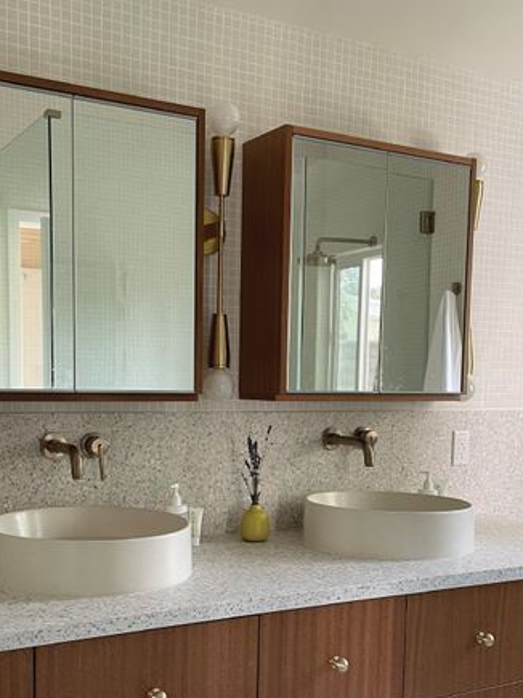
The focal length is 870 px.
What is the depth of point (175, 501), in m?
2.131
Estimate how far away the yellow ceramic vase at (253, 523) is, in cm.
223.8
